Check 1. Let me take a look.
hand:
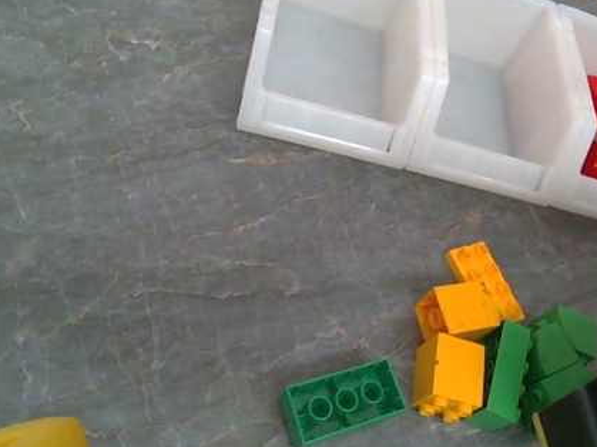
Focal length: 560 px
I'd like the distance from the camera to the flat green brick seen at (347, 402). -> 31.3 cm
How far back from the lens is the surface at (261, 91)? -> 37.0 cm
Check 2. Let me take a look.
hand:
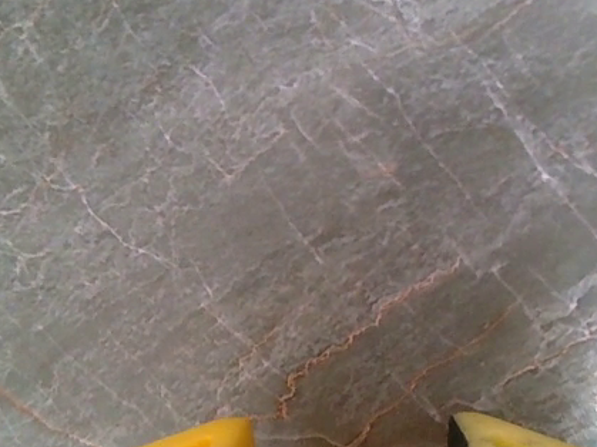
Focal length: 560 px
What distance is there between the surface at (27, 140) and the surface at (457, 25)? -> 7.4 cm
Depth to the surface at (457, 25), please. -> 8.0 cm
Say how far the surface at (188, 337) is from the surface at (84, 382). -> 2.4 cm
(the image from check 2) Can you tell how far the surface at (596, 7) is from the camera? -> 7.5 cm
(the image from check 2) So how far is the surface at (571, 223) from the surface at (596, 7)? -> 3.1 cm
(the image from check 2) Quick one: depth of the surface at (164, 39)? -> 9.2 cm
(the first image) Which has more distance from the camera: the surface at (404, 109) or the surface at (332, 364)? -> The surface at (404, 109)
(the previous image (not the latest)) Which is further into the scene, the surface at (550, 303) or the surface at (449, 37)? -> The surface at (449, 37)
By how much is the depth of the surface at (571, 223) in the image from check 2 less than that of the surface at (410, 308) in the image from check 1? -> 28.9 cm
